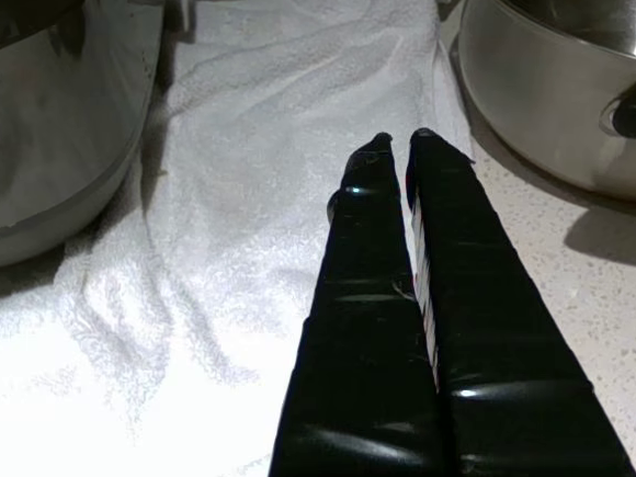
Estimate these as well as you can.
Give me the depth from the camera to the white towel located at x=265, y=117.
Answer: ~41.2 centimeters
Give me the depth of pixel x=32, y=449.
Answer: ~28.8 centimeters
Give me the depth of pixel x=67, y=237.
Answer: ~34.3 centimeters
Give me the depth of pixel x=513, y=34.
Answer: ~32.5 centimeters
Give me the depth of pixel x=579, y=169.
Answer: ~34.6 centimeters
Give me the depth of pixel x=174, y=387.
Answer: ~30.0 centimeters
